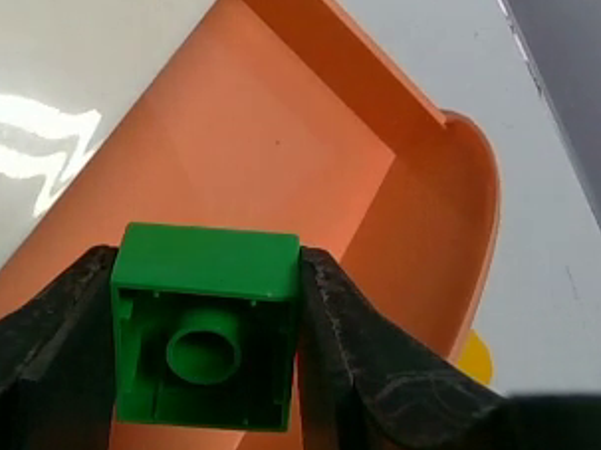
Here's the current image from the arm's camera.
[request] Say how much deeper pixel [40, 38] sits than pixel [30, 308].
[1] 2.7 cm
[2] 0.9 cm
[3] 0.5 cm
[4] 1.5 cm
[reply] 1
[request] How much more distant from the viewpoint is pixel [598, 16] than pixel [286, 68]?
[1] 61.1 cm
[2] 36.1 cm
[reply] 2
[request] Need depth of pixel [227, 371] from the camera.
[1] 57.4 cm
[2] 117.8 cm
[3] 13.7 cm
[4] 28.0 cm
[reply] 3
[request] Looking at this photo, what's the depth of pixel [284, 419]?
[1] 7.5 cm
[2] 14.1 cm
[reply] 2
